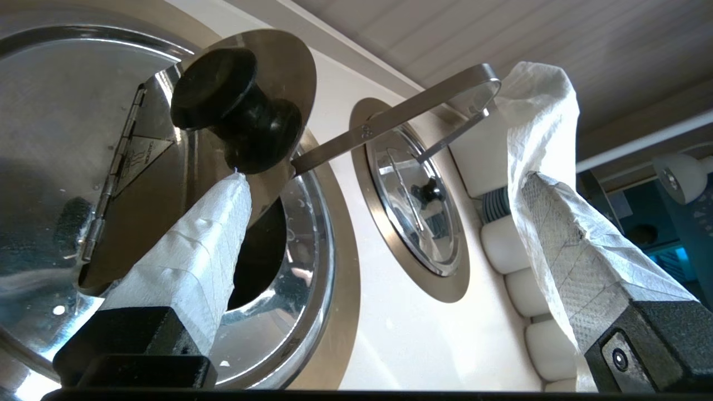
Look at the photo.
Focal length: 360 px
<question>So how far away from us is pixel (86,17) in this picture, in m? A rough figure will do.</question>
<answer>about 0.19 m</answer>
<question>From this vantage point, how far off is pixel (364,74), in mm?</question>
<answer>about 551 mm</answer>
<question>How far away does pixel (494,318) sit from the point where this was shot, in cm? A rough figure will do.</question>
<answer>about 59 cm</answer>
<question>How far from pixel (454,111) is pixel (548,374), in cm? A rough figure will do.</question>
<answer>about 60 cm</answer>
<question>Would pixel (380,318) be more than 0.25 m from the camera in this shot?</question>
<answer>yes</answer>
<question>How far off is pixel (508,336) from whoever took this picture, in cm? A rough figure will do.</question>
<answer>about 61 cm</answer>
